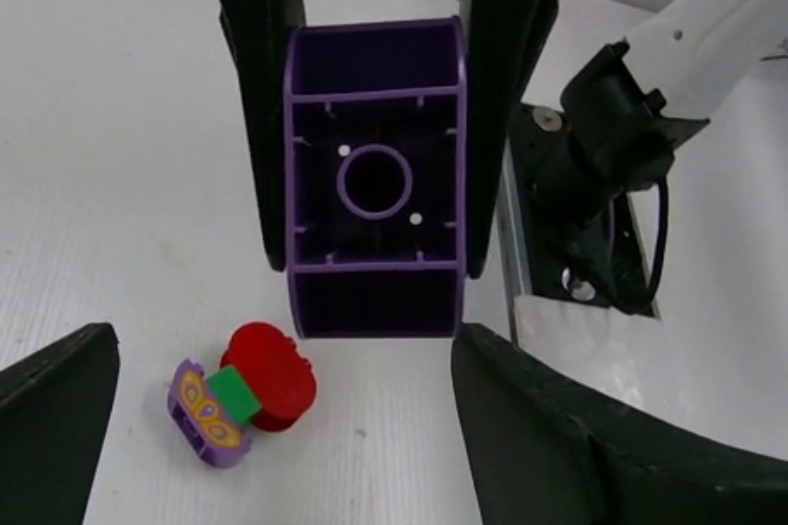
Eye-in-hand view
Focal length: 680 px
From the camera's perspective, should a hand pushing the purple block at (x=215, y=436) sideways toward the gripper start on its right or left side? Left.
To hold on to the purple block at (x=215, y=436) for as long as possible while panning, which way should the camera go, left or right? Left.
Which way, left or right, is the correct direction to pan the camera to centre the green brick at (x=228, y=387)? Left.
